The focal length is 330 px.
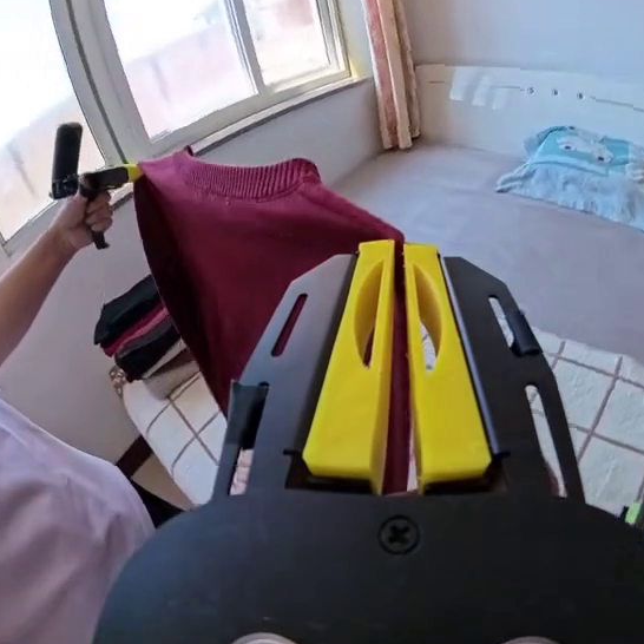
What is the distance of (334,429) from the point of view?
69 mm

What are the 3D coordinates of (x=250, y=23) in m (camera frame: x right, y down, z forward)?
(-0.475, -1.479, 1.261)

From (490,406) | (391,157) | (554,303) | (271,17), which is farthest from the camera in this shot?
(391,157)

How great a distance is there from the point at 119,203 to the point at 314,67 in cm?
137.6

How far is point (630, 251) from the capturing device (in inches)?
33.00

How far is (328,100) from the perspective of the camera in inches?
60.64

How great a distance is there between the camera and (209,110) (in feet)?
4.494

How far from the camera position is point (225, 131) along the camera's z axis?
1.319m

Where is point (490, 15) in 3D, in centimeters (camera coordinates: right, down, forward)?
(79.7, -165.7, 111.5)

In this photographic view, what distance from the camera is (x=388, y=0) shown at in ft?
4.015

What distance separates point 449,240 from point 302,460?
1.266m

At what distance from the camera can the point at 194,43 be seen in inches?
45.14

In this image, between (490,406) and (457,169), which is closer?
(490,406)

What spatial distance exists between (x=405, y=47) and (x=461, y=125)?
60.7 centimetres

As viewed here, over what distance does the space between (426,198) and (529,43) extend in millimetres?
1090

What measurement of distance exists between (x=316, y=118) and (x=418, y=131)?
73.4 centimetres

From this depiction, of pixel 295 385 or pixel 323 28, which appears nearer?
pixel 295 385

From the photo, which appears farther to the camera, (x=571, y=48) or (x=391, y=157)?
(x=391, y=157)

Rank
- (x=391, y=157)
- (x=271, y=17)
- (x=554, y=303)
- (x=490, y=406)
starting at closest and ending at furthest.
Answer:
1. (x=490, y=406)
2. (x=554, y=303)
3. (x=271, y=17)
4. (x=391, y=157)

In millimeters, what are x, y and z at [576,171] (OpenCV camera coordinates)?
(1130, -683, 1083)

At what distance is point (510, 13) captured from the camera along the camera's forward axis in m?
1.035

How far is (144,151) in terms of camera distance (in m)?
1.216

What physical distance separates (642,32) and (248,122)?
199.3cm
